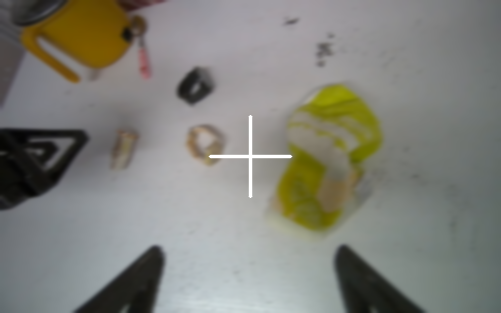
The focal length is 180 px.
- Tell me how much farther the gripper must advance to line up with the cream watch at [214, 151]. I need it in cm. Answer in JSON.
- {"value_cm": 18.9}
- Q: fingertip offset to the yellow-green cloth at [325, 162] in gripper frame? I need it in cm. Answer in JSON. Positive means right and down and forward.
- {"right_cm": 6.1, "down_cm": -1.8, "forward_cm": 6.4}
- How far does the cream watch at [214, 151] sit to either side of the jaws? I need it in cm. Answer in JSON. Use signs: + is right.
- {"right_cm": -5.7}
